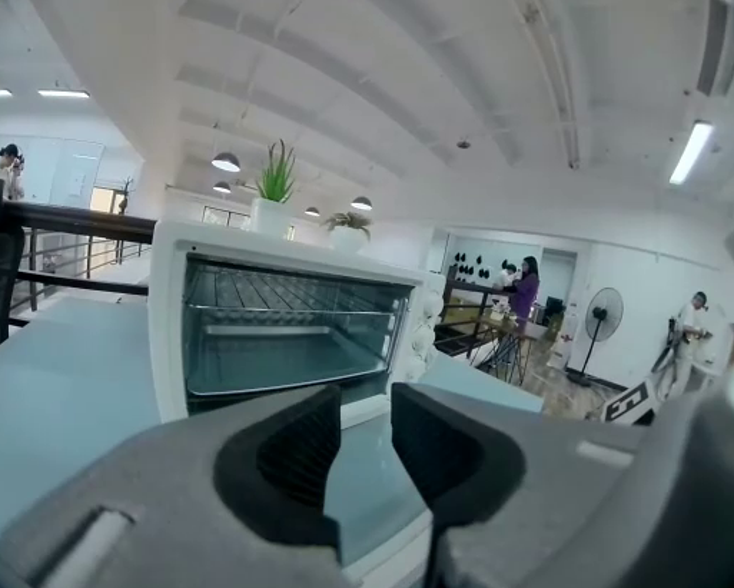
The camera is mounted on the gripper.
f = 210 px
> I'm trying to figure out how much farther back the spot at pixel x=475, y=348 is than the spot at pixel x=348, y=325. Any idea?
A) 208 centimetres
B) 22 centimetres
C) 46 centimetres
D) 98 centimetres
A)
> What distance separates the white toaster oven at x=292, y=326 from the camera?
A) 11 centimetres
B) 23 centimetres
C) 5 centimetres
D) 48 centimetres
D)
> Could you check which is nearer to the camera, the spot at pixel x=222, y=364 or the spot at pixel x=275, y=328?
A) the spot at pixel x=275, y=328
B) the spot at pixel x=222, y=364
B)
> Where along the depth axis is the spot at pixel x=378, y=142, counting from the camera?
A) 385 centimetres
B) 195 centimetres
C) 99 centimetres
A)
